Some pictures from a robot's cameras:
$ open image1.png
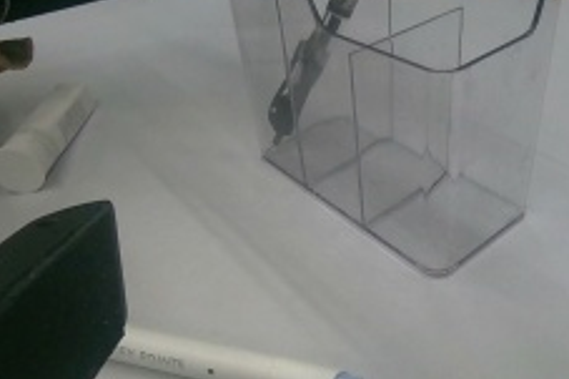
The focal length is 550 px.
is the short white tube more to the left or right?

Left.

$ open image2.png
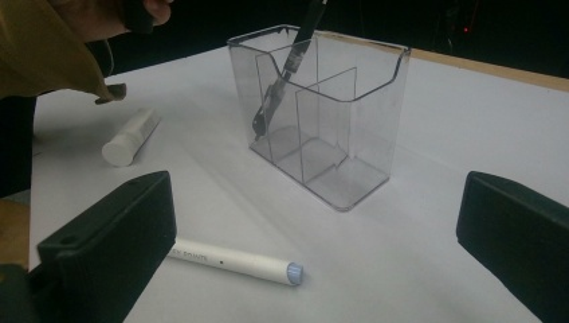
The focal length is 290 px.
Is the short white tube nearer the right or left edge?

Left.

